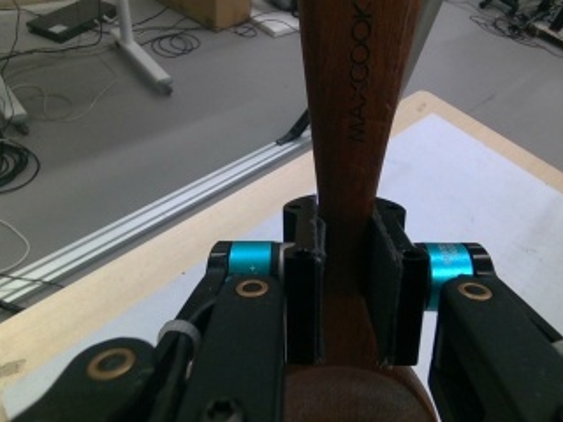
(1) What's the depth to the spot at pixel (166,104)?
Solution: The camera sees the spot at pixel (166,104) at a depth of 1.66 meters.
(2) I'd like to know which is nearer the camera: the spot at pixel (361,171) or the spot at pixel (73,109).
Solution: Of the spot at pixel (361,171) and the spot at pixel (73,109), the one in front from the camera's view is the spot at pixel (361,171).
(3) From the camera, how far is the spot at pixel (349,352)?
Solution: Seen from the camera, the spot at pixel (349,352) lies at a depth of 0.12 meters.
